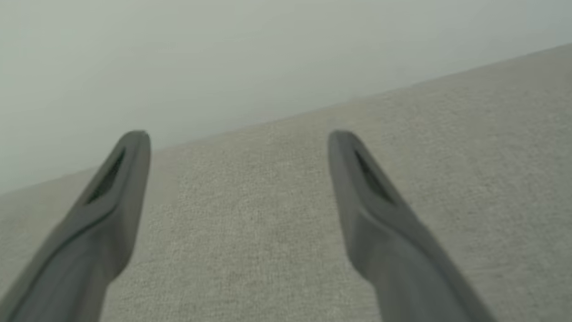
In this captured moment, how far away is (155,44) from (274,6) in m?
0.185

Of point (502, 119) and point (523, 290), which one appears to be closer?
point (523, 290)

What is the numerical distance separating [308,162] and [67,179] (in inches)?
12.88

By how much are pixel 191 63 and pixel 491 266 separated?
510 millimetres

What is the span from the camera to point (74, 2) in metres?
0.598

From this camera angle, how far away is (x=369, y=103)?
1.501ft

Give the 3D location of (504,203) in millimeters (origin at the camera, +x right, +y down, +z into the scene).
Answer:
(134, 25, 292)

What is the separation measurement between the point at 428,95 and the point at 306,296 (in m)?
0.252

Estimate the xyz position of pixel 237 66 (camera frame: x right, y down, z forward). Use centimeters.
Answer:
(-7.3, -14.2, 65.3)

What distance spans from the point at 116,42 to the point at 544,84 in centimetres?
54.1

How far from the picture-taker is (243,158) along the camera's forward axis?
16.80 inches

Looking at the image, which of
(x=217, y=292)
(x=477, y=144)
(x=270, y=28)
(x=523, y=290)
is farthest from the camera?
(x=270, y=28)

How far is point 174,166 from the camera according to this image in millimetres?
452

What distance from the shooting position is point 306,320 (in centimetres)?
25.9

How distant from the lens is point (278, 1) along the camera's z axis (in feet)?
1.967

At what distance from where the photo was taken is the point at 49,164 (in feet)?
2.498

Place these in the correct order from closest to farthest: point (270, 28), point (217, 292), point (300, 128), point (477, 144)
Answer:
point (217, 292)
point (477, 144)
point (300, 128)
point (270, 28)

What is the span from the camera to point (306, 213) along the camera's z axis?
330 mm

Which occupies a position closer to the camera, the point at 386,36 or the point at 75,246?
the point at 75,246

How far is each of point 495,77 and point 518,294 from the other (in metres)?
0.254

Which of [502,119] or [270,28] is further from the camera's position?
[270,28]

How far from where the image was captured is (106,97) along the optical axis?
2.246ft

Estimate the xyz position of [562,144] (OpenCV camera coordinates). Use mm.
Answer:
(190, -12, 325)
